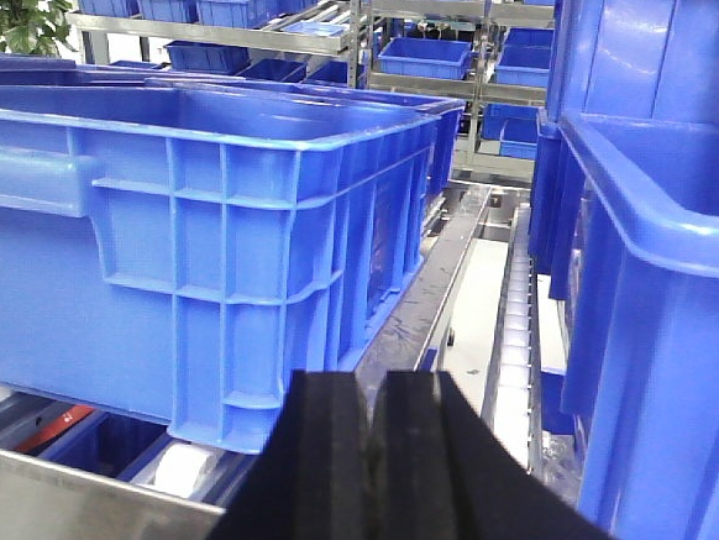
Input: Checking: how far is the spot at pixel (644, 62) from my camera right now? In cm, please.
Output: 63.7cm
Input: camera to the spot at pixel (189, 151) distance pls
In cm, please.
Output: 28.1cm
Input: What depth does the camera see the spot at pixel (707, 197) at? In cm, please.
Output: 62.9cm
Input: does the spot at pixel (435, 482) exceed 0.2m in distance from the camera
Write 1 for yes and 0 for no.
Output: 0
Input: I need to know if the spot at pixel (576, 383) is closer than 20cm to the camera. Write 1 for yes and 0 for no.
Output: 0
